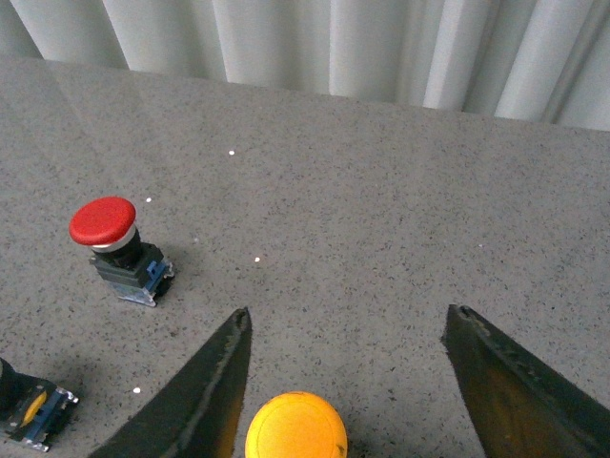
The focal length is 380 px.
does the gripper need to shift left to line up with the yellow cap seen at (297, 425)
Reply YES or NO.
YES.
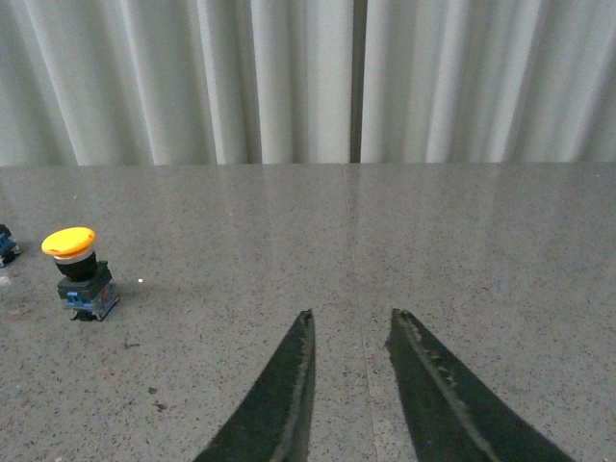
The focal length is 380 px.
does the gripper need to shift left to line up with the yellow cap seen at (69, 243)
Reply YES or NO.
YES.
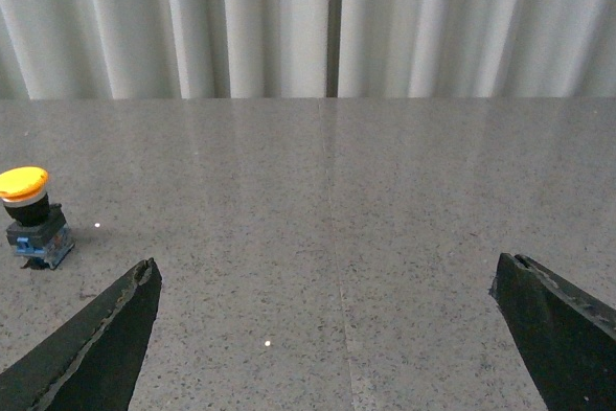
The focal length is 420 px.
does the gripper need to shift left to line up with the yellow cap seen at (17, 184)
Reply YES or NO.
YES.
